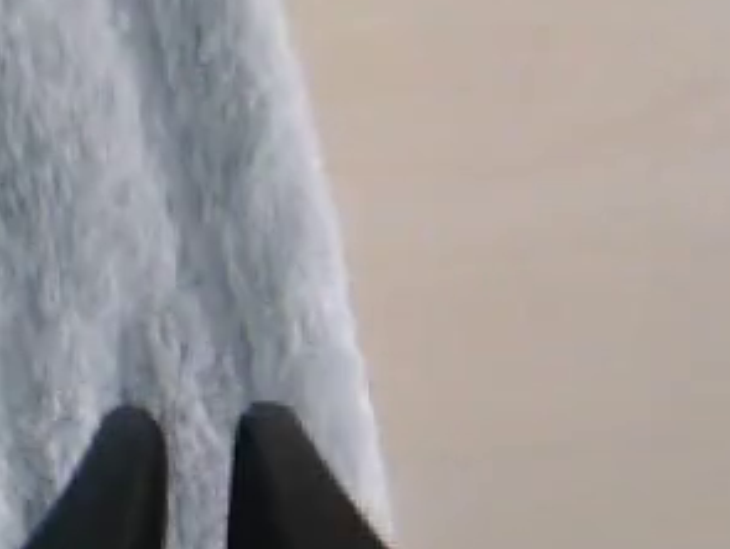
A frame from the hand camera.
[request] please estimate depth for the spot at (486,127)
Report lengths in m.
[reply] 0.172 meters
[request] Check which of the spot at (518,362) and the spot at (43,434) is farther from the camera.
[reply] The spot at (518,362)
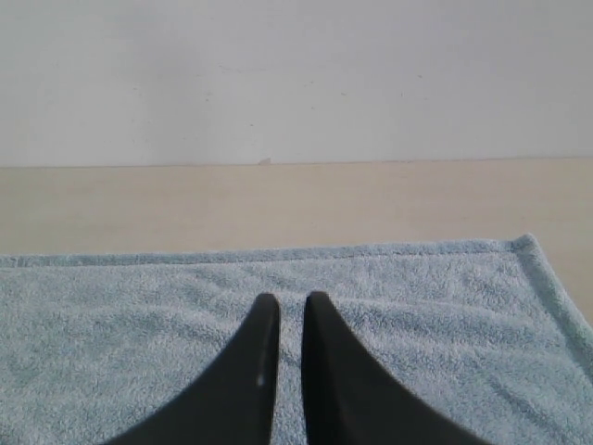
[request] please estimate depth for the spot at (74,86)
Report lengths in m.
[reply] 0.712 meters
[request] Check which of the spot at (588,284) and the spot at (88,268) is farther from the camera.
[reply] The spot at (88,268)
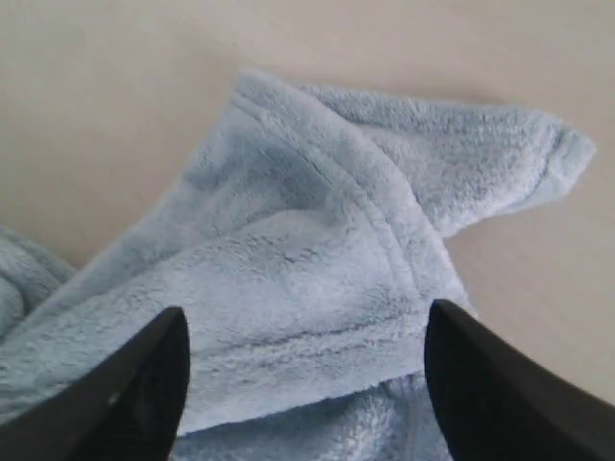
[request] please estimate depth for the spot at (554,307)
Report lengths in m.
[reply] 0.176 meters
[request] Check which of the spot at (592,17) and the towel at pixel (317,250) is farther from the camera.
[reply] The spot at (592,17)
